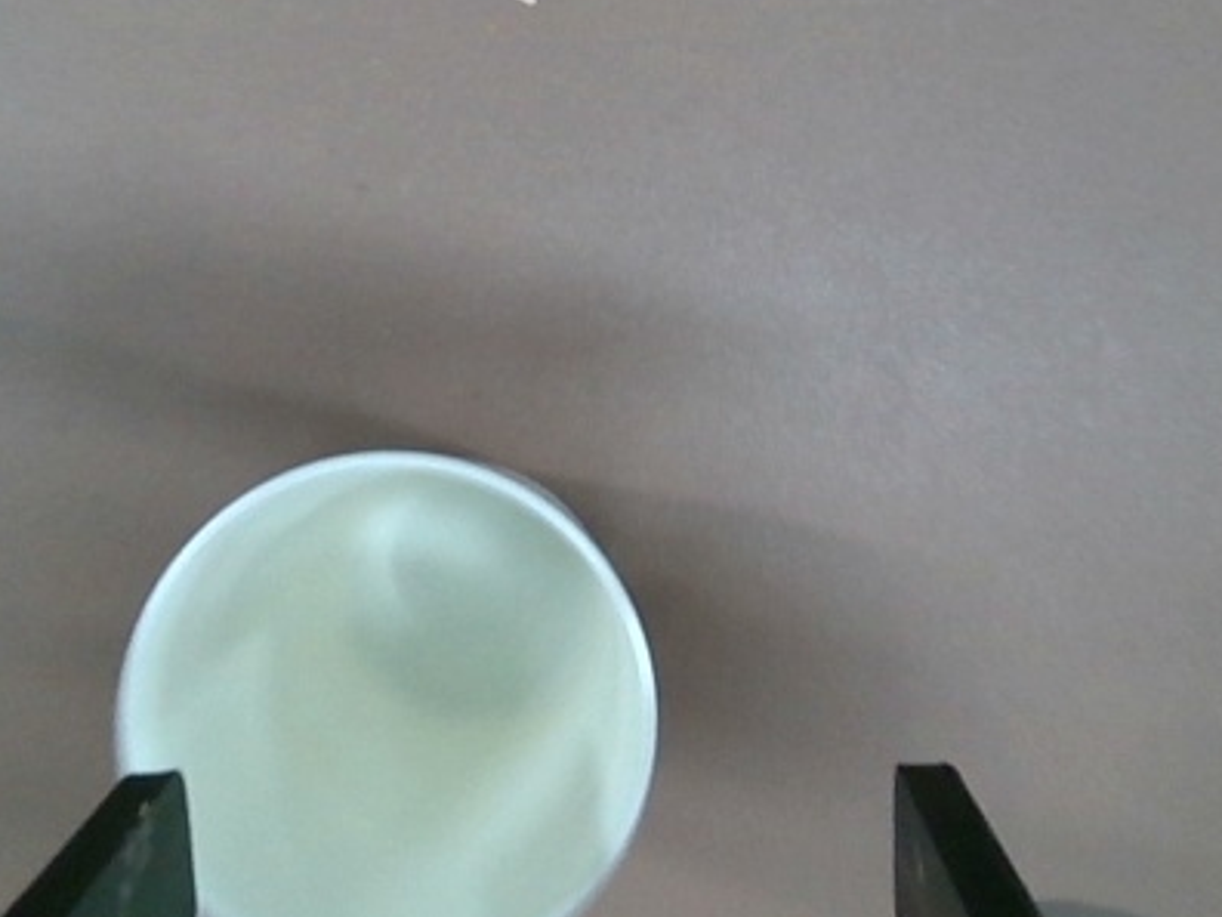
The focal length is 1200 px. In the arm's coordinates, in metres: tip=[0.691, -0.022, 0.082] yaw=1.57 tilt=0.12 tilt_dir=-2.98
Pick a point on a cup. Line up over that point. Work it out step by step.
Cup: at (390, 720)
Spot straight below the gripper: (571, 656)
Gap right in the image ≈ -0.035 m
Gap up in the image ≈ -0.011 m
Image right, in the arm's axes = (cos(yaw), sin(yaw)) = (cos(1.57), sin(1.57)) = (0.001, 1.000)
Image up, in the arm's axes = (-sin(yaw), cos(yaw)) = (-1.000, 0.001)
Move = gap right * image right + gap up * image up = -0.035 * (0.001, 1.000) + (-0.011) * (-1.000, 0.001) = (0.011, -0.035) m
Target = tip + move = (0.691, -0.022) + (0.011, -0.035) = (0.702, -0.057) m
Distance to move = sqrt(0.011^2 + (-0.035)^2) = 0.037 m
Lined up before moving (within 0.02 m)? 0.037 >= 0.02, so no
